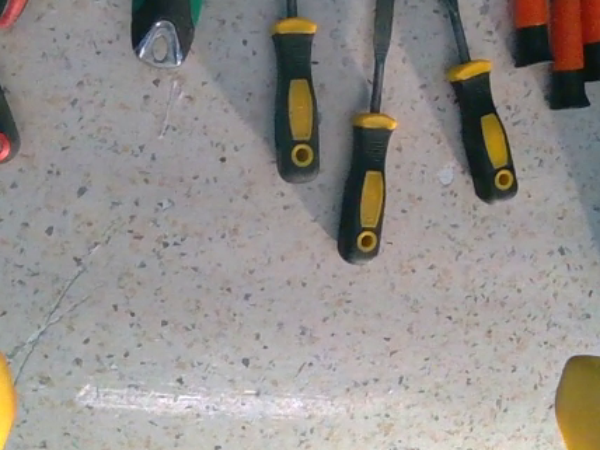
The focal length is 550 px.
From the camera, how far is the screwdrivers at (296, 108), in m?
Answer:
0.199
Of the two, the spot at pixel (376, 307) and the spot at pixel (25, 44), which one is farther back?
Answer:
spot at pixel (376, 307)
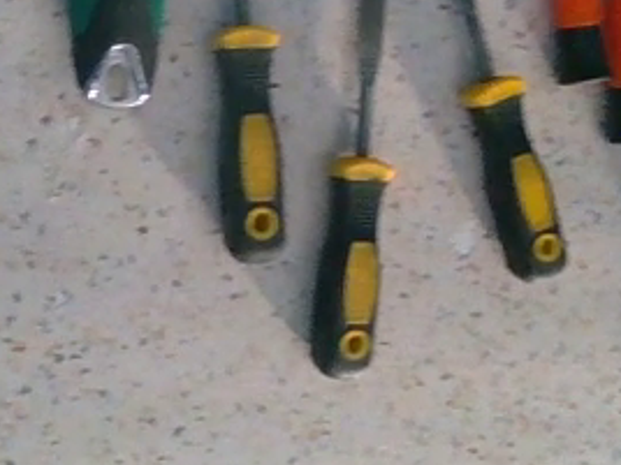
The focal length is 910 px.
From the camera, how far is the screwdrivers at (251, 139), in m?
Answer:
0.228
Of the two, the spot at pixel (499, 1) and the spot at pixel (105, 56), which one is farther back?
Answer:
spot at pixel (499, 1)
